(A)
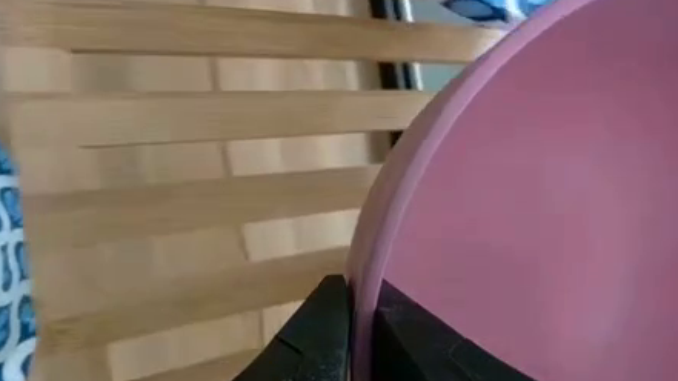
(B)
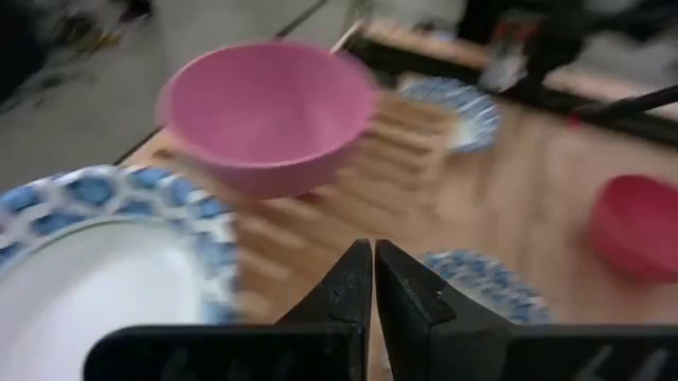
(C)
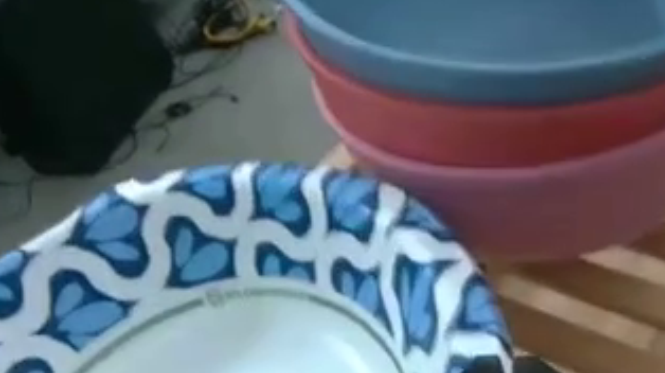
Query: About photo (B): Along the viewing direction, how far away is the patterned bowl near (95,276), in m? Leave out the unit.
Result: 0.213
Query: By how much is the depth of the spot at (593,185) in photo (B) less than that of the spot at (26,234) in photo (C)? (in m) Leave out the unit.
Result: 1.670
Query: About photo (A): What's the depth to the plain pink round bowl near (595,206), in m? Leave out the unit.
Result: 0.138
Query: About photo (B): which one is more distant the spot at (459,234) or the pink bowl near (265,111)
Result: spot at (459,234)
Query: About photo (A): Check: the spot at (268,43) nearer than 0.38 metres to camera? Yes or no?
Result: Yes.
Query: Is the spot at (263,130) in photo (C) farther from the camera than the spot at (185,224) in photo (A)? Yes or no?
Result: Yes.
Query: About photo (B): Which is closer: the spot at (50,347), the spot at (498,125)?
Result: spot at (50,347)
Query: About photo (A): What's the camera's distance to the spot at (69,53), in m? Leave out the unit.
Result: 0.135
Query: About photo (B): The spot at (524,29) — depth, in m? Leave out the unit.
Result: 0.659
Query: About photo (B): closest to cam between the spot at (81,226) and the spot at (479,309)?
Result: spot at (479,309)
